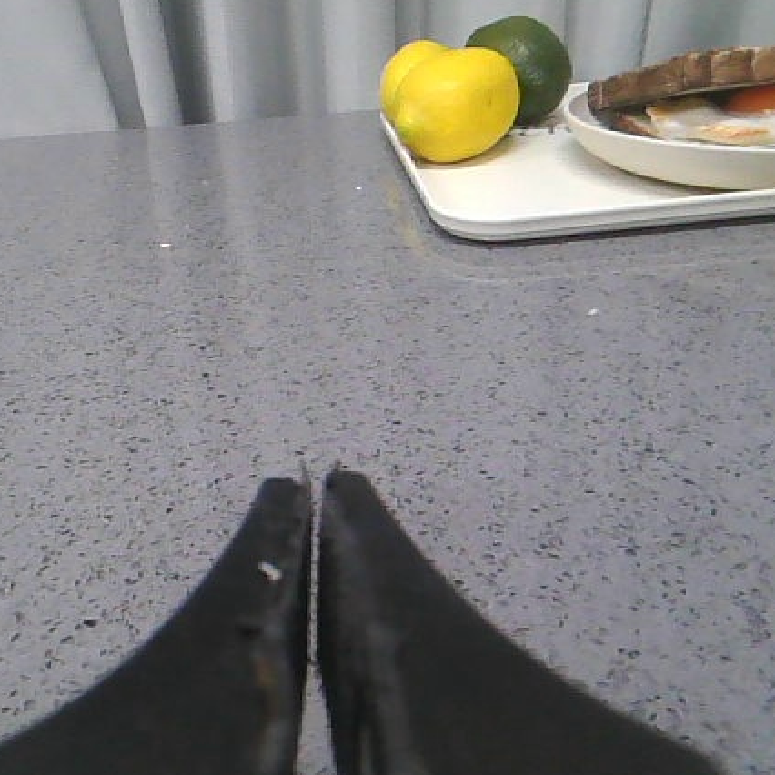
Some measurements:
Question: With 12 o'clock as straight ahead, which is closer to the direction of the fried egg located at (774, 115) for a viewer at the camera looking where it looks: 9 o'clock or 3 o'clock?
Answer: 3 o'clock

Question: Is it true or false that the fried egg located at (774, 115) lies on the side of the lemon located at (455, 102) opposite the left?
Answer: True

